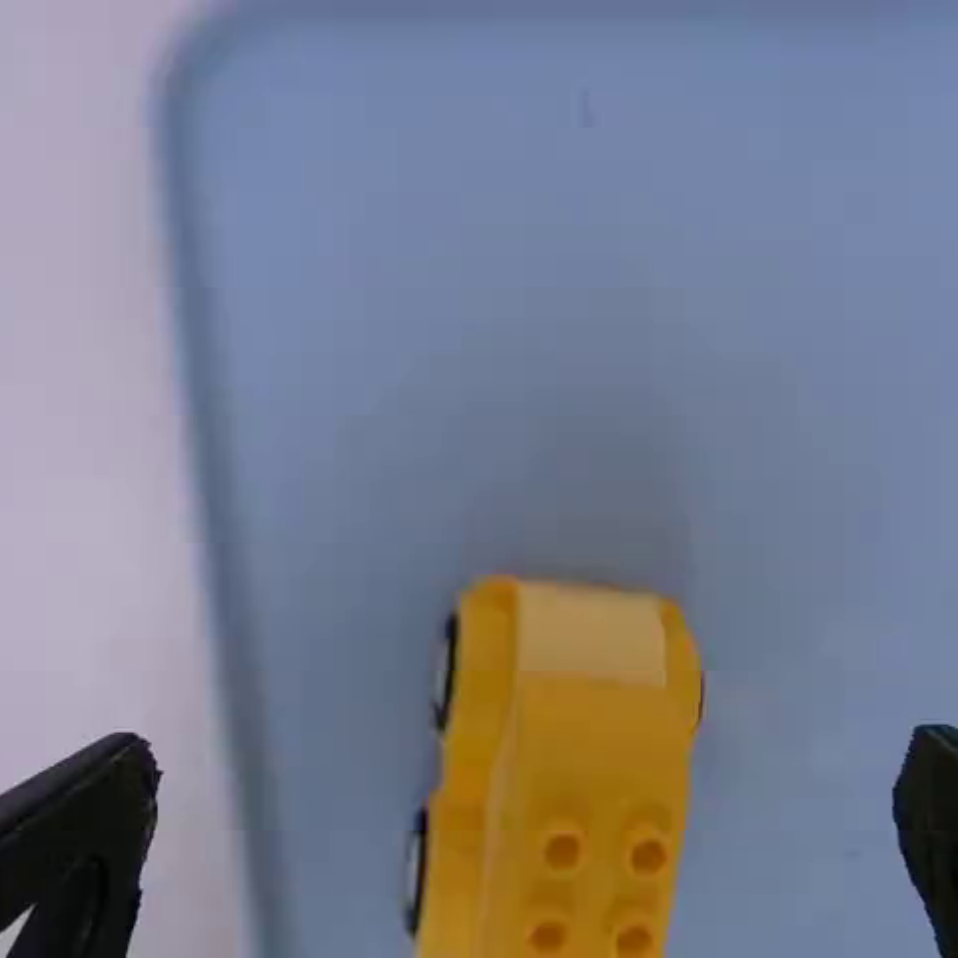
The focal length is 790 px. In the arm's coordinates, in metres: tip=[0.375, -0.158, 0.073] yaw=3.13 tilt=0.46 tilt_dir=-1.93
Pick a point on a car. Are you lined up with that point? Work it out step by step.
Car: pixel (567, 707)
Where the gripper would land: (472, 633)
Gap right in the picture ≈ 0.015 m
Gap up in the picture ≈ -0.010 m
Picture right, in the arm's axes = (cos(yaw), sin(yaw)) = (cos(3.13), sin(3.13)) = (-1.000, 0.012)
Picture up, in the arm's axes = (-sin(yaw), cos(yaw)) = (-0.012, -1.000)
Move = gap right × picture right + gap up × picture up = 0.015 × (-1.000, 0.012) + (-0.010) × (-0.012, -1.000) = (-0.015, 0.010) m
Goal = tip + move = (0.375, -0.158) + (-0.015, 0.010) = (0.360, -0.148) m
Distance to move = √((-0.015)² + 0.010²) = 0.018 m
Lined up (within 0.02 m)? 0.018 < 0.02, so yes
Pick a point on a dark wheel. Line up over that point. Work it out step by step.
Dark wheel: pixel (416, 853)
Where the gripper would land: (472, 633)
Gap right in the picture ≈ -0.013 m
Gap up in the picture ≈ -0.059 m
Picture right, in the arm's axes = (cos(yaw), sin(yaw)) = (cos(3.13), sin(3.13)) = (-1.000, 0.012)
Picture up, in the arm's axes = (-sin(yaw), cos(yaw)) = (-0.012, -1.000)
Move = gap right × picture right + gap up × picture up = -0.013 × (-1.000, 0.012) + (-0.059) × (-0.012, -1.000) = (0.014, 0.059) m
Goal = tip + move = (0.375, -0.158) + (0.014, 0.059) = (0.389, -0.099) m
Distance to move = √(0.014² + 0.059²) = 0.061 m
Lined up before moving (within 0.02 m)? 0.061 ≥ 0.02, so no
